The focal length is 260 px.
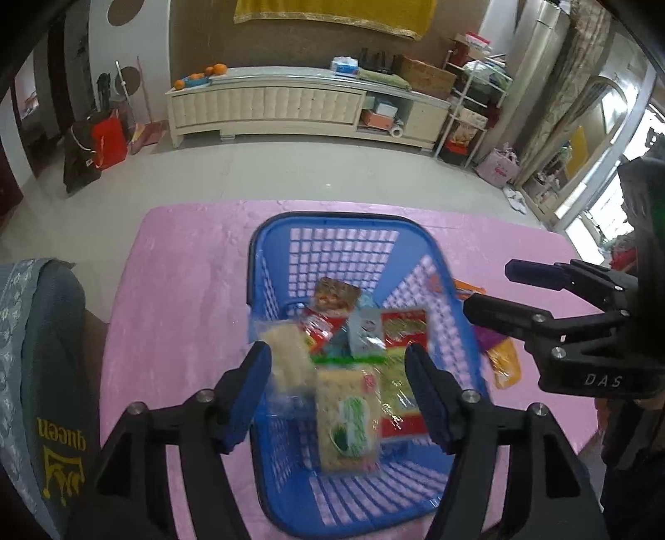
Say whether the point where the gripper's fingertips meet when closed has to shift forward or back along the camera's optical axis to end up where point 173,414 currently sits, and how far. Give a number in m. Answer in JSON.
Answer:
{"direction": "back", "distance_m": 0.067}

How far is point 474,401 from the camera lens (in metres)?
0.07

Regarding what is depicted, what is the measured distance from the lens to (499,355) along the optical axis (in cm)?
32.3

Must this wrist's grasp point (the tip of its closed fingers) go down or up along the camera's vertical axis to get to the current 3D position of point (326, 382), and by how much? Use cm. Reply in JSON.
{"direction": "down", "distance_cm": 5.8}

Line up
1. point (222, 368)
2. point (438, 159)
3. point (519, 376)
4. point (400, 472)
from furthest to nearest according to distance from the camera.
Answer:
point (438, 159), point (519, 376), point (222, 368), point (400, 472)

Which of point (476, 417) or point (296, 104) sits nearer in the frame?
point (476, 417)

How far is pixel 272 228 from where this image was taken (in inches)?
8.61

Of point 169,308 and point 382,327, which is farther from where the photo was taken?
point 169,308

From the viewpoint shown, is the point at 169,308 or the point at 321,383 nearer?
the point at 321,383

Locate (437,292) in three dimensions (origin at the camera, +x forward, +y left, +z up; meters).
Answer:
(0.232, -0.098, -0.014)

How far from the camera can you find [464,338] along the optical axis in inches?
7.64

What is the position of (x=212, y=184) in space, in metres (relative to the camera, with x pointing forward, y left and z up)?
(1.043, 0.580, 0.440)

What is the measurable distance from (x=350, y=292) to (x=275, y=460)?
7.28 inches

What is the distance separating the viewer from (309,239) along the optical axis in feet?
0.82

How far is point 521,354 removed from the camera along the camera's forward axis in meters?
0.34

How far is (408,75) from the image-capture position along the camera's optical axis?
1140 mm

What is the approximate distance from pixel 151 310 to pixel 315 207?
305 mm

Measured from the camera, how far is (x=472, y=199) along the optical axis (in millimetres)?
1384

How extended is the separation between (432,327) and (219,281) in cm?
26.8

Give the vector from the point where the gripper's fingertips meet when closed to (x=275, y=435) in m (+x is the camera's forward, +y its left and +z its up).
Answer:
(0.023, 0.043, -0.077)

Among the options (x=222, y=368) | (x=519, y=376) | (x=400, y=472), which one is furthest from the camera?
(x=519, y=376)

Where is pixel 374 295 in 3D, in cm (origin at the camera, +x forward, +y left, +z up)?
(33.3, -5.1, -2.4)

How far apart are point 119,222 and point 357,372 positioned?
1.24 meters

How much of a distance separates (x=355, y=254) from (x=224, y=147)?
135.2cm

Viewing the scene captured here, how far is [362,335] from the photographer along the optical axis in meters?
0.25

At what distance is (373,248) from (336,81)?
4.269 ft

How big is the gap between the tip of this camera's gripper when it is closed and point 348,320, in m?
0.12
